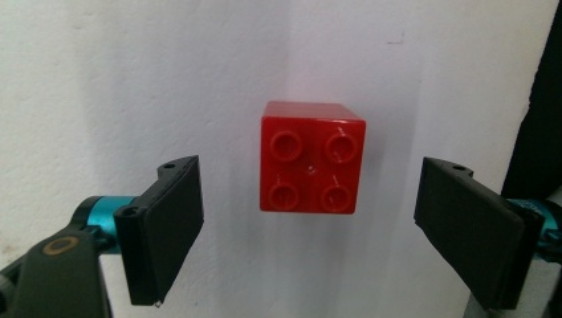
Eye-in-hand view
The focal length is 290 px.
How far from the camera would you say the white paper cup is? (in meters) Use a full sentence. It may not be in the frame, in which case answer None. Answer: None
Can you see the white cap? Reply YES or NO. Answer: NO
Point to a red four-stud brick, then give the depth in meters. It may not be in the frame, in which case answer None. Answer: (x=312, y=158), 0.08 metres
